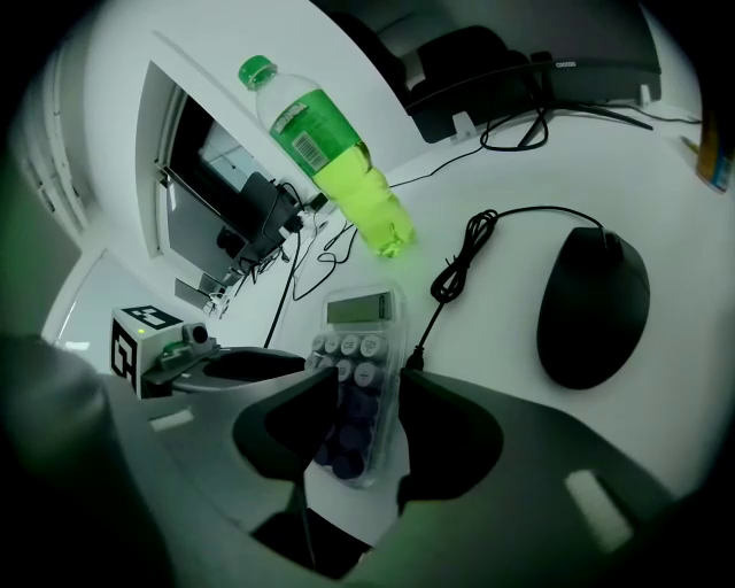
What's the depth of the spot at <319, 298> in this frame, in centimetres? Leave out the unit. 25.1
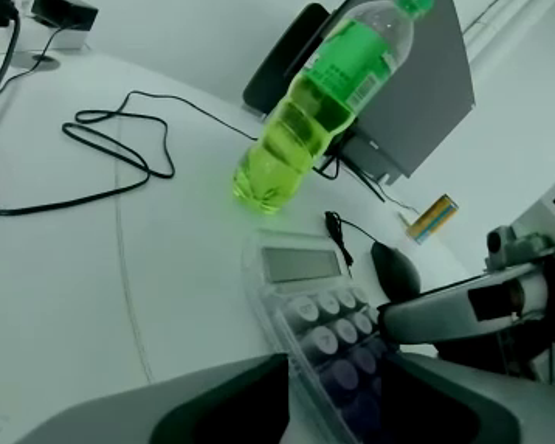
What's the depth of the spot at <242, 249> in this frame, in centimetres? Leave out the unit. 17.7
